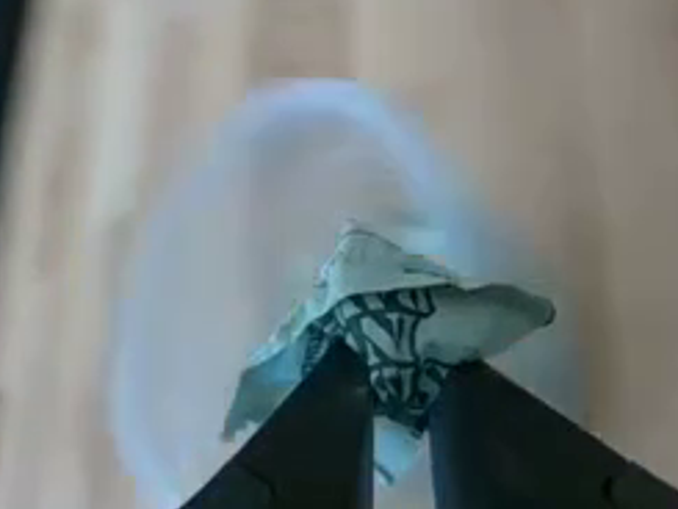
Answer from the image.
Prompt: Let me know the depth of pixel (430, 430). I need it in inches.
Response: 4.2 inches.

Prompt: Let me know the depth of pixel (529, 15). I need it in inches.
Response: 11.2 inches.

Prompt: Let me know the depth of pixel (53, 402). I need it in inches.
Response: 16.0 inches.

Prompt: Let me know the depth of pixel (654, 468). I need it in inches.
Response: 8.5 inches.

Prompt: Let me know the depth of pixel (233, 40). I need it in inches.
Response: 15.5 inches.

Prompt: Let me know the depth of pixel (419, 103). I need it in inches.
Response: 12.1 inches.

